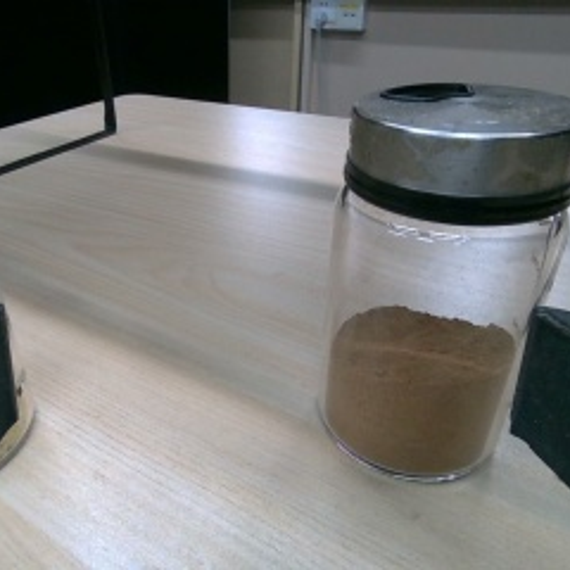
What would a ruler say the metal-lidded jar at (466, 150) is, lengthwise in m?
roughly 0.114 m
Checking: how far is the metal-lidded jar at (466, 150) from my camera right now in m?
roughly 0.109 m
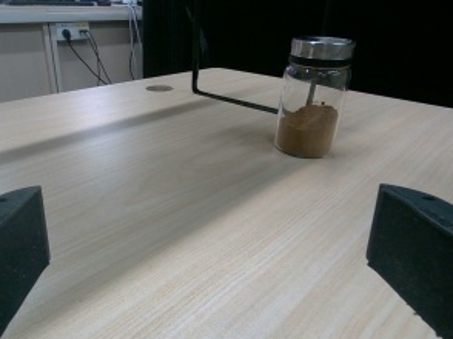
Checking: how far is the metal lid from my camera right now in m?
roughly 0.285 m
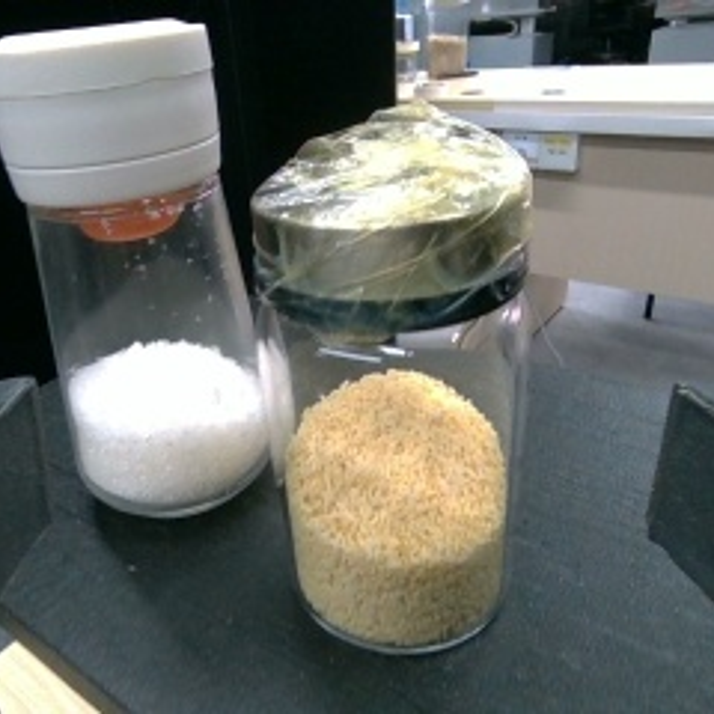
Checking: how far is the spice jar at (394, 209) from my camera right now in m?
roughly 0.110 m
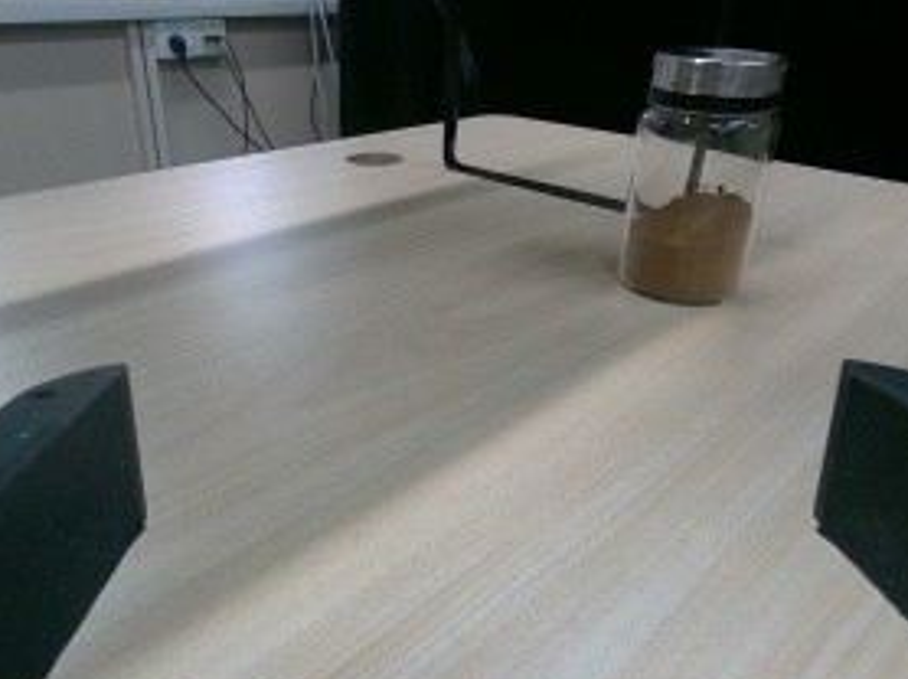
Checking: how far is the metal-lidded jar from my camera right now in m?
roughly 0.296 m
